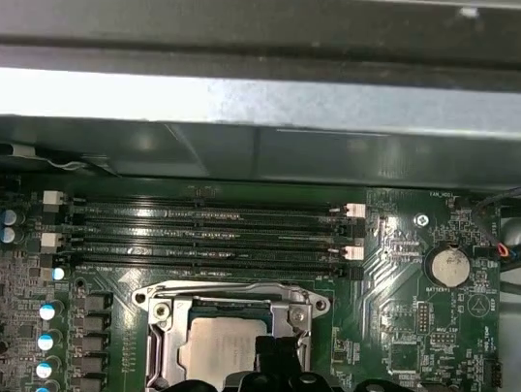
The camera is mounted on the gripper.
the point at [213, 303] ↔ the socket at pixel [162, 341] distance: 0.032 meters.
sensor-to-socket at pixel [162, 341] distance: 0.191 meters.
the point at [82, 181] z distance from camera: 0.198 meters.
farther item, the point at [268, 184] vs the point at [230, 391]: The point at [268, 184].
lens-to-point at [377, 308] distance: 0.201 meters.
